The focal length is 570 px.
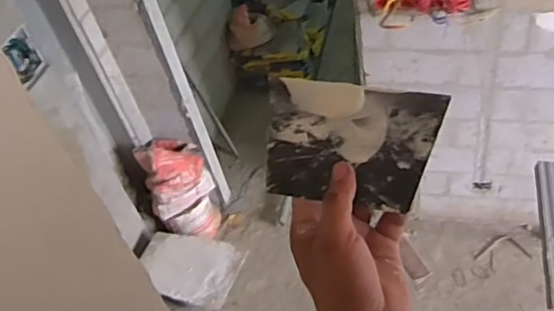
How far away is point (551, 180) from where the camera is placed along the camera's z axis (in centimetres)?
202.7

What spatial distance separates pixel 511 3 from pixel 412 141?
2.143 meters

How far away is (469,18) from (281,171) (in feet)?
7.177

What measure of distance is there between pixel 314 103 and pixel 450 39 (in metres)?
2.217

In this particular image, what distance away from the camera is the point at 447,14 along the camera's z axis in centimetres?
240.0

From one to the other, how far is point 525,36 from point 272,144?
2287mm

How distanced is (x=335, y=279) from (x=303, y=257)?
0.119 ft

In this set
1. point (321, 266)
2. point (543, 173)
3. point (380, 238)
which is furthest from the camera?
point (543, 173)

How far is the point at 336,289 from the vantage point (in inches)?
15.65

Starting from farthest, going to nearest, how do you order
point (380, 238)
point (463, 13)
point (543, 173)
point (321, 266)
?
point (463, 13) > point (543, 173) > point (380, 238) > point (321, 266)

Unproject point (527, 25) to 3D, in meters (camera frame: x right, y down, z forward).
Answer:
(1.087, -0.566, 2.364)

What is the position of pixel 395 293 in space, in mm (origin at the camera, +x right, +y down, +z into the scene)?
(88, 102, 416)

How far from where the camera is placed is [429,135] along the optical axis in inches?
17.03

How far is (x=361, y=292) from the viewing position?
396 millimetres

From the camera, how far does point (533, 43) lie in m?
2.436

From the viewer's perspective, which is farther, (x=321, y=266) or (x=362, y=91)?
(x=362, y=91)

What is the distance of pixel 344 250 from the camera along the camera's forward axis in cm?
39.7

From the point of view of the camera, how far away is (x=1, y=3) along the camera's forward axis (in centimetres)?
228.1

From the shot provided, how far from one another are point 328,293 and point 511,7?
2245 mm

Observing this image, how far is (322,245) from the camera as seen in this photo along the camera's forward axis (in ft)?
1.332

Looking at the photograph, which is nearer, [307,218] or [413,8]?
[307,218]

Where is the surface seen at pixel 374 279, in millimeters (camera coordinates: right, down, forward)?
(70, 88, 403)

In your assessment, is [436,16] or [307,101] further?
[436,16]
